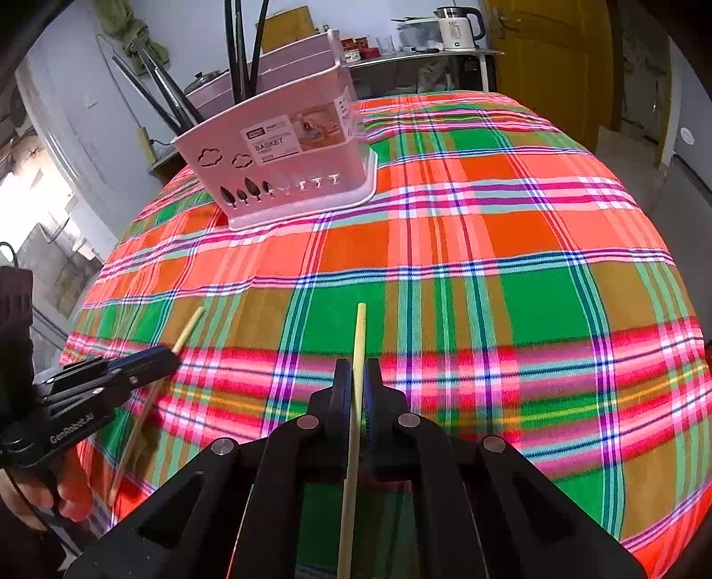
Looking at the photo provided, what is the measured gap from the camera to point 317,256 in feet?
0.604

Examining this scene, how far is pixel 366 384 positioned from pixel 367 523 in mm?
63

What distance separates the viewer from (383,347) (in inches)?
5.27

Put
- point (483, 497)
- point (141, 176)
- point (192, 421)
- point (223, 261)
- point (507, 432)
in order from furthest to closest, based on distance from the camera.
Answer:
point (141, 176) → point (223, 261) → point (192, 421) → point (507, 432) → point (483, 497)

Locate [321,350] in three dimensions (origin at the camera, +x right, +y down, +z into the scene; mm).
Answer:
(-17, 27, 142)

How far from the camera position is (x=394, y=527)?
83 mm

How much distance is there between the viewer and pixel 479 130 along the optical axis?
0.740 ft

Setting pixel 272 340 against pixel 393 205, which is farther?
pixel 393 205

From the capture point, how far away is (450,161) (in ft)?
0.685

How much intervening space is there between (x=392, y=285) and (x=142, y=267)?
31.1cm

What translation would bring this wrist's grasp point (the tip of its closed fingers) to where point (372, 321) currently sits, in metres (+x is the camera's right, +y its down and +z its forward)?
(0.009, -0.025, 0.015)

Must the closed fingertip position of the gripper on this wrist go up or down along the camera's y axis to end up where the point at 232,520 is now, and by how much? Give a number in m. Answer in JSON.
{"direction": "down", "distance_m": 0.021}

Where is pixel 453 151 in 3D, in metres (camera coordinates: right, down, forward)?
(0.093, -0.137, 0.216)

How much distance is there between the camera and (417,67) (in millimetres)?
1044

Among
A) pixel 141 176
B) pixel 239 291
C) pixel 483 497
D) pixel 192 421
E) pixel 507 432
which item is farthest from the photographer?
pixel 141 176

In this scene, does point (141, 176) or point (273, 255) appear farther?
point (141, 176)

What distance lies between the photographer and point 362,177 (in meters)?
0.203

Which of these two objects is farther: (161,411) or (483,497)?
(161,411)

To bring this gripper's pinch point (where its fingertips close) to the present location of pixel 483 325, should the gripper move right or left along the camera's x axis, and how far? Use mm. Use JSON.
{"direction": "right", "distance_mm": 62}

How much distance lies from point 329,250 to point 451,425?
13.3 cm

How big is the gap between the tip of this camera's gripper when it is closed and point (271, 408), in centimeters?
4.8

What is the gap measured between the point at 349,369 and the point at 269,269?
4.43 inches

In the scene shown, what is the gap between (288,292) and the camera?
6.80 inches

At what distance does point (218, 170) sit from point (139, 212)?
53.72 inches

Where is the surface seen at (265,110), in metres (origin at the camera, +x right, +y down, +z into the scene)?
(-0.059, -0.127, 0.145)

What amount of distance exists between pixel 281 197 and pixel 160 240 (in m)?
0.205

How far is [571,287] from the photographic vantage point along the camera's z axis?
0.374 ft
